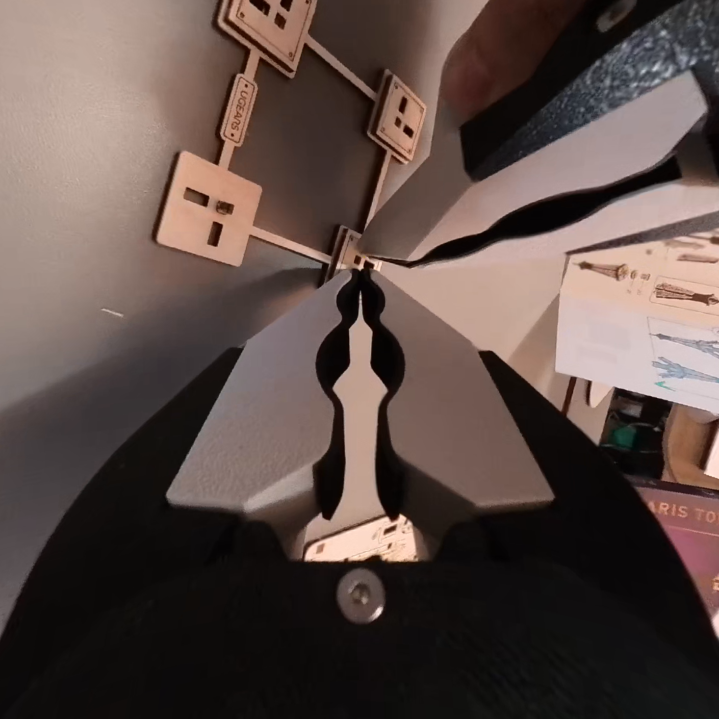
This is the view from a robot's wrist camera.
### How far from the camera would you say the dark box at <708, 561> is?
29.5 centimetres.

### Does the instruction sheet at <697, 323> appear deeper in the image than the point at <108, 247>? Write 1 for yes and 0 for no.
1

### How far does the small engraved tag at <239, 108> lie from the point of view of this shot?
10.7 centimetres.

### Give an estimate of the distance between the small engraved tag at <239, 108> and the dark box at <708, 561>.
38.5 centimetres.

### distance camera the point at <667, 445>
32.0 centimetres.

